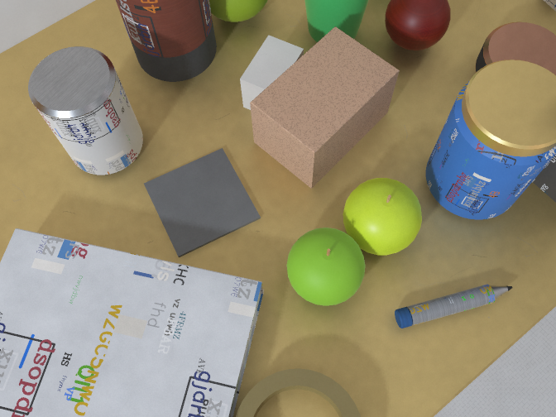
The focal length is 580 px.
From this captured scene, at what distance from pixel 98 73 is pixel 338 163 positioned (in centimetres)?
23.9

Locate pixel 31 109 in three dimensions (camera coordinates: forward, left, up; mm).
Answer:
(604, 259, 104)

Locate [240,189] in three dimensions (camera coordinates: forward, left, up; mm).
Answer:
(558, 36, 18)

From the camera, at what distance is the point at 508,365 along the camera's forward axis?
136.3cm

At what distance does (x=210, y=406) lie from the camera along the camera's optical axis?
448mm

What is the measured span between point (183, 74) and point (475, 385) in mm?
1079

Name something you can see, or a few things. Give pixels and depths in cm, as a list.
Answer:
- jar (499, 138): 42.9 cm
- can (87, 109): 47.4 cm
- book (103, 336): 47.2 cm
- marker (448, 304): 49.5 cm

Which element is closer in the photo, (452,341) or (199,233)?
(452,341)

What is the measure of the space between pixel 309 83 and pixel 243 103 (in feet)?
0.307

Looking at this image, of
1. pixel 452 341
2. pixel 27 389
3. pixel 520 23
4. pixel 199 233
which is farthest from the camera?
pixel 520 23

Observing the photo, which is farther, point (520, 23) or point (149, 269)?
point (520, 23)

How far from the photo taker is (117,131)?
20.39 inches

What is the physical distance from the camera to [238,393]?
0.483m

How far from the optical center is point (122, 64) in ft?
2.055

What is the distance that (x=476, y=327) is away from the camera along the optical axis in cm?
50.4

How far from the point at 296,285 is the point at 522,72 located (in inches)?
9.73

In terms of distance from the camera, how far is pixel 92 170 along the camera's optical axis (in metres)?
0.557

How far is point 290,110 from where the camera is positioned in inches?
20.24
